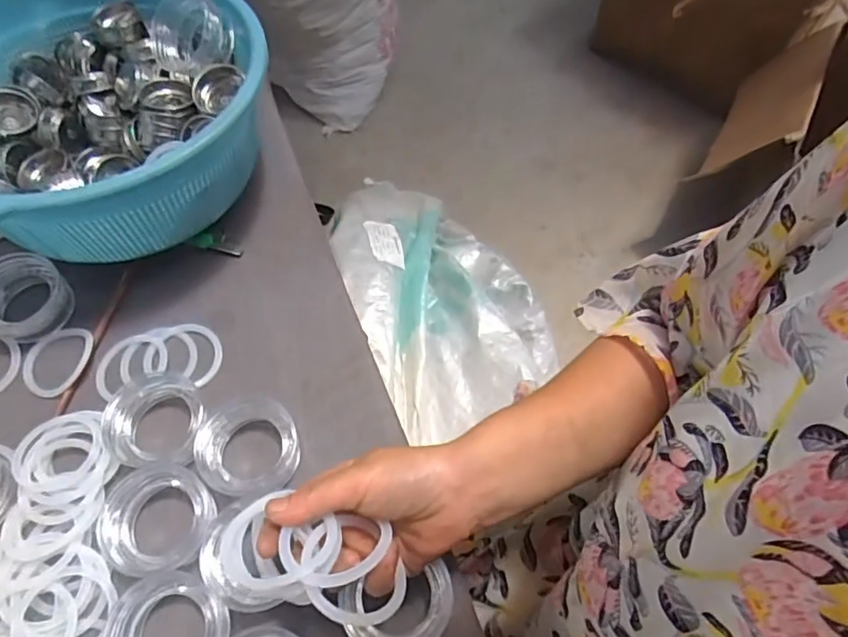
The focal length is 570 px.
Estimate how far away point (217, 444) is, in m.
0.402
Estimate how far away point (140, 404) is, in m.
0.402
